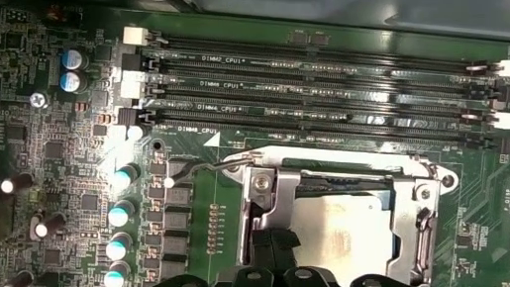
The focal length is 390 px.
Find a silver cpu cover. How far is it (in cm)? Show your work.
Pixel: (360, 212)
Opposite edges: (242, 212), (434, 225)
Size in the image = √((434 - 242)² + (225 - 212)²) = 192 px
Physical size ≈ 8.2 cm
Distance = focal length · physical size / size in the image = 390 · 8.2 / 192 = 16.7 cm
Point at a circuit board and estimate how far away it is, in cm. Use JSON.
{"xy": [499, 253], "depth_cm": 17.3}
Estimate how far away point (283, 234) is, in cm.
15.4
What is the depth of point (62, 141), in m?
0.163
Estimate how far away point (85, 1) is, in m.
0.160
